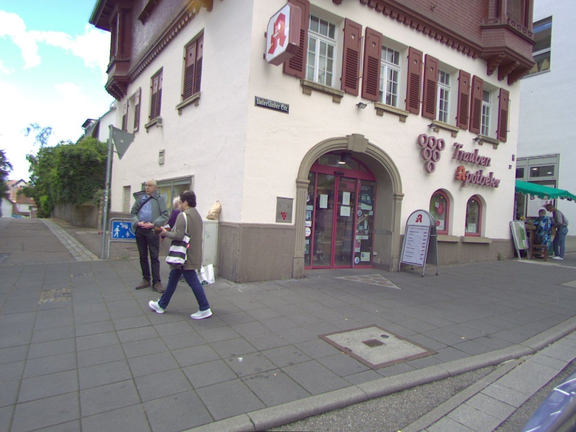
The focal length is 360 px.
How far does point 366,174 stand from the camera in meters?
8.79

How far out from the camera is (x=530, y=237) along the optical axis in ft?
37.7

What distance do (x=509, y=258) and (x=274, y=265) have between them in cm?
809

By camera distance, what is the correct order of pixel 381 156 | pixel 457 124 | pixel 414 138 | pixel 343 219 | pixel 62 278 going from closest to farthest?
pixel 62 278, pixel 381 156, pixel 414 138, pixel 457 124, pixel 343 219

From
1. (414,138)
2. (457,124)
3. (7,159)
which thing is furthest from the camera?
(7,159)

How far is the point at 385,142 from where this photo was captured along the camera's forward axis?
27.5ft

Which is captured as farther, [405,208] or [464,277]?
[405,208]

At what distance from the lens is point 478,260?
10341 mm

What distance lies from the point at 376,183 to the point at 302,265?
2.85m

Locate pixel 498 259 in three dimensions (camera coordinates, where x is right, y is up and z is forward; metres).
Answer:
(6.24, -1.24, 10.79)

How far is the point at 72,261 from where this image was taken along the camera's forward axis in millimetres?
8111

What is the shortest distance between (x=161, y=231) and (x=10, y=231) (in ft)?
41.9

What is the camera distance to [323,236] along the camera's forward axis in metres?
10.4

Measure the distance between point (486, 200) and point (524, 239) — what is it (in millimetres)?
1994

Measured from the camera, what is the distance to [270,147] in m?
6.80

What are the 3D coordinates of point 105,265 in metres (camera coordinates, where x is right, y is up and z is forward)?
(-3.96, -1.04, 7.68)

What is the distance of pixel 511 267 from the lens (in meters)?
9.30

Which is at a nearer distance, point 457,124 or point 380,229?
point 380,229

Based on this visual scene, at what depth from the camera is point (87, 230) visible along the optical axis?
1524cm

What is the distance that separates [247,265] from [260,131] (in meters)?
2.40

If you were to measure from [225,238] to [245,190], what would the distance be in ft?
3.35

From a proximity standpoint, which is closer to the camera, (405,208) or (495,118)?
(405,208)

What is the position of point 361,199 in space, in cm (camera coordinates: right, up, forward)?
(182, 40, 890)
